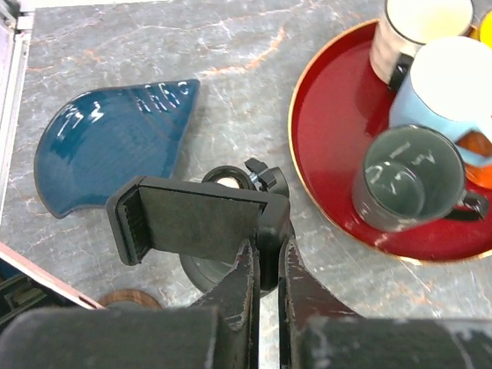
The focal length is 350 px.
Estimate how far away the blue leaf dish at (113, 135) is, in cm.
39.2
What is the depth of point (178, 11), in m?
0.465
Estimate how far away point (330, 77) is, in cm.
42.8
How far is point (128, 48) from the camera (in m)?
0.454
